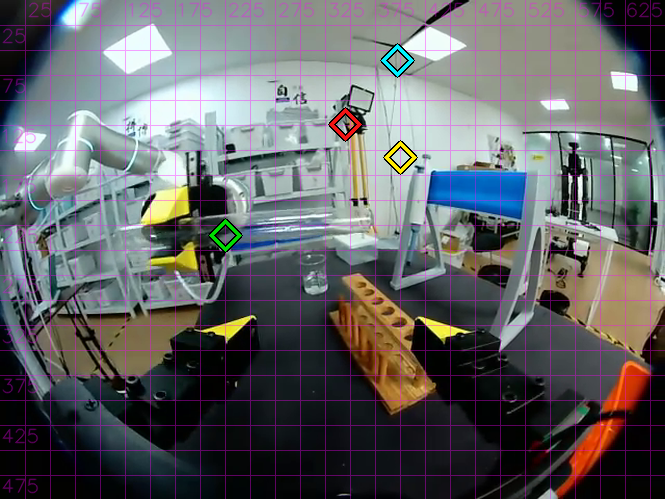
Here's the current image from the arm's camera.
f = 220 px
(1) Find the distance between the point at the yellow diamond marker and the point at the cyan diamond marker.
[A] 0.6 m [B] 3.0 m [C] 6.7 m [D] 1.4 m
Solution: D
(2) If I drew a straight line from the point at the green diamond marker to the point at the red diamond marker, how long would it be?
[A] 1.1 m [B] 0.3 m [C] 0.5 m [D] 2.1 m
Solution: D
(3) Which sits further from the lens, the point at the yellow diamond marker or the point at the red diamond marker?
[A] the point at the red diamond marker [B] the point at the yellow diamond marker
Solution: B
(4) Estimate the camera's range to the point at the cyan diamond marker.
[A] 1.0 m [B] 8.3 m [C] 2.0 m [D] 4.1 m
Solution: C
